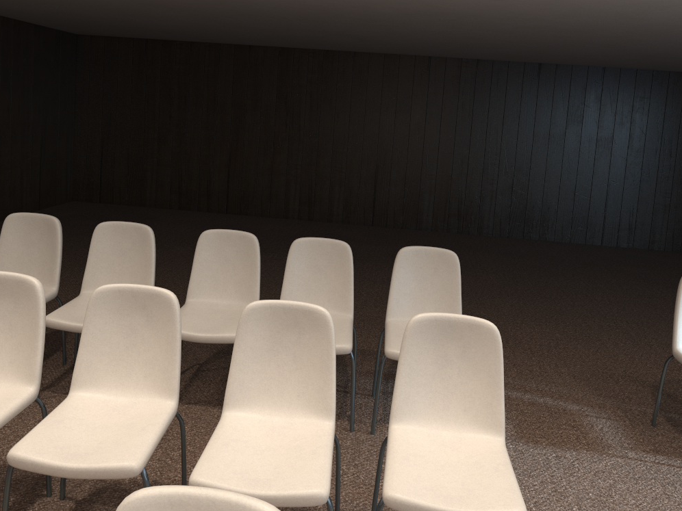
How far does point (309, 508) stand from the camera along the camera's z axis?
2.68m

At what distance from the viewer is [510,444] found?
3.28 meters

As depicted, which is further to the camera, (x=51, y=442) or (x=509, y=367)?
(x=509, y=367)

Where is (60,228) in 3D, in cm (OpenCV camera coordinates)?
(-168, -16, 362)

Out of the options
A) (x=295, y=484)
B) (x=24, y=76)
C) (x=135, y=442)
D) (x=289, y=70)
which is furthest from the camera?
(x=289, y=70)

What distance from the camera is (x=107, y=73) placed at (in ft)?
27.7

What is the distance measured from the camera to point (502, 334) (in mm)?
4811

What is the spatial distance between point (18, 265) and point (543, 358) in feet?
11.6

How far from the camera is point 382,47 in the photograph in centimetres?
732

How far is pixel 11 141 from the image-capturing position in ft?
23.9

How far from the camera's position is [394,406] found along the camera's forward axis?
240cm

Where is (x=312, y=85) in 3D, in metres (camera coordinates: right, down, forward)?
(-0.40, -2.40, 8.25)

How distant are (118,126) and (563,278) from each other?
6381 mm

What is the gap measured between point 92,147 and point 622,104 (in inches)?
298

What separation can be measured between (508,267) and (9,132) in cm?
619

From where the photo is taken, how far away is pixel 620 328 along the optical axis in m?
5.13

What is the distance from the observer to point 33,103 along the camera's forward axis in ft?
25.0

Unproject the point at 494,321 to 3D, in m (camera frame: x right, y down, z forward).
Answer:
(1.26, 0.54, 5.07)

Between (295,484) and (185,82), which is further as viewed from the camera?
(185,82)

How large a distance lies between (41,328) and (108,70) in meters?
7.01

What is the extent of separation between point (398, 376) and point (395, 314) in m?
1.13

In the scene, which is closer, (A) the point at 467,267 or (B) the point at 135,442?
(B) the point at 135,442

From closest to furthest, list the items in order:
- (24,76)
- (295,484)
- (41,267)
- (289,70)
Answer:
(295,484) → (41,267) → (24,76) → (289,70)
